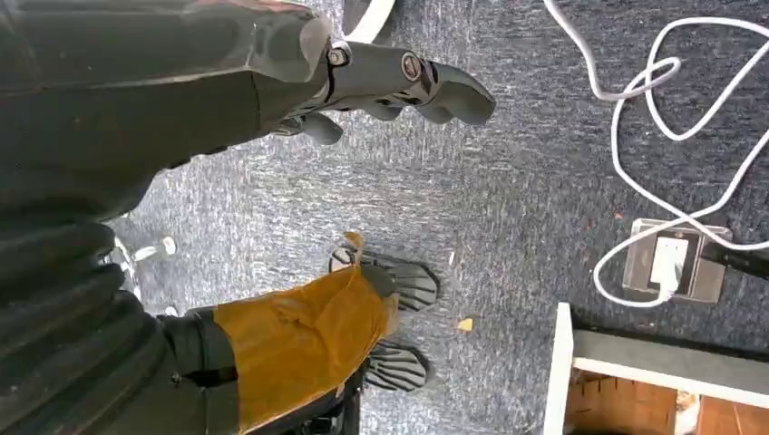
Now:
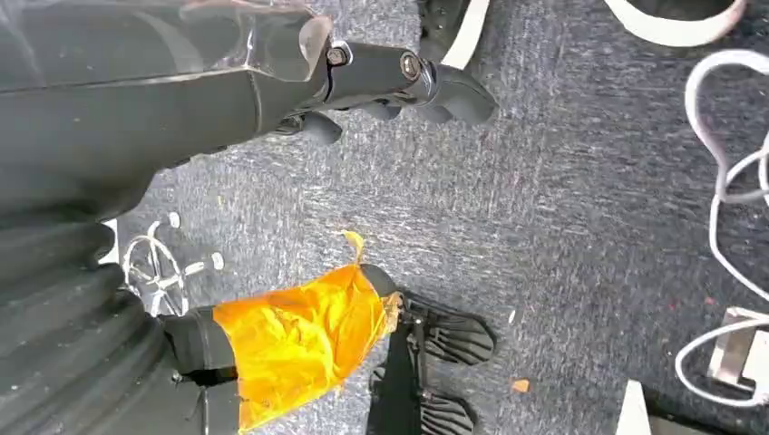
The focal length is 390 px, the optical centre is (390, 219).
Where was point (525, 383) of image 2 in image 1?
[469, 322]
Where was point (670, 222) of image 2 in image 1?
[580, 148]
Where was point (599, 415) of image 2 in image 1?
[537, 341]
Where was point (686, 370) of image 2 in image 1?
[606, 284]
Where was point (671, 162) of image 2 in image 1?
[575, 92]
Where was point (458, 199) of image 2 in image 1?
[394, 151]
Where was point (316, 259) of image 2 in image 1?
[265, 229]
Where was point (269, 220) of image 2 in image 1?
[218, 196]
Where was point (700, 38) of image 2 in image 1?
out of view
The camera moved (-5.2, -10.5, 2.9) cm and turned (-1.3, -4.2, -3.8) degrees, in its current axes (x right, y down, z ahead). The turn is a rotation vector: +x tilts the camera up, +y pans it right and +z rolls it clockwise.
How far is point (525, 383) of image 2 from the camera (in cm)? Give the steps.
Same point in image 1: (469, 322)
Lens distortion: small
Corrected for the turn = (469, 322) rotated by (1.3, 4.2, 3.8) degrees = (492, 320)
Shift in y = 320 - 383 = -63 px
Pixels from centre = 320 - 219 = 101 px
Depth = (focal length * move down - pixels from centre * move ahead) / shift = (390 * (-10.5) - 101 * 2.9) / (-63) = (-4095 - 292.9) / (-63) = -4387.9 / (-63) = 69.6 cm
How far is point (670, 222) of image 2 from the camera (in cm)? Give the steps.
Same point in image 1: (580, 148)
Lens distortion: small
Corrected for the turn = (580, 148) rotated by (1.3, 4.2, 3.8) degrees = (622, 150)
Shift in y = 150 - 222 = -72 px
Pixels from centre = 150 - 219 = -69 px
Depth = (focal length * move down - pixels from centre * move ahead) / shift = (390 * (-10.5) - (-69) * 2.9) / (-72) = (-4095 - (-200.1)) / (-72) = -3894.9 / (-72) = 54.1 cm
